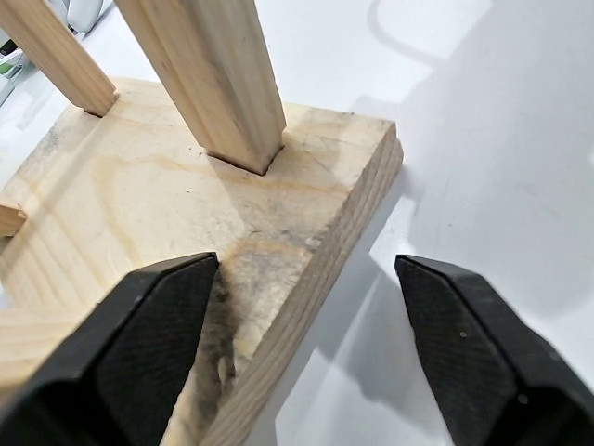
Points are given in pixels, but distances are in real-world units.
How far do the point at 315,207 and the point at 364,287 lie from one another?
0.04m

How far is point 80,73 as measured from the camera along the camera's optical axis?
0.17 meters

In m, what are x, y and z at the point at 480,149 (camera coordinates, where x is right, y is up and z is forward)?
(0.073, 0.039, 0.116)

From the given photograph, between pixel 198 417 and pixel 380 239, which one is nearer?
pixel 198 417

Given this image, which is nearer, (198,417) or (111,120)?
(198,417)

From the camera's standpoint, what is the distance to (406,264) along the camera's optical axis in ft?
0.27

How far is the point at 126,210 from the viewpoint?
131mm

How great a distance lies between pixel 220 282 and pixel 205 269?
0.01m

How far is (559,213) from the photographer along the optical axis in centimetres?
9.7

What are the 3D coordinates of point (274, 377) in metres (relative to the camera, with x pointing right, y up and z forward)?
(-0.010, -0.047, 0.099)

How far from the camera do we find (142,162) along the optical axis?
0.14 m

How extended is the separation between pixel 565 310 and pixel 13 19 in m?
0.28

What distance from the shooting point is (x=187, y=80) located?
9.5 cm

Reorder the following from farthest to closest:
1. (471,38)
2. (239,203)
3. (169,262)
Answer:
(471,38) → (239,203) → (169,262)

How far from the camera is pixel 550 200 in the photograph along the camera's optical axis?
100 millimetres

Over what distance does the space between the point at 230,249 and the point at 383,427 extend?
75 millimetres

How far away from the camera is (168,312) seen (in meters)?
0.07
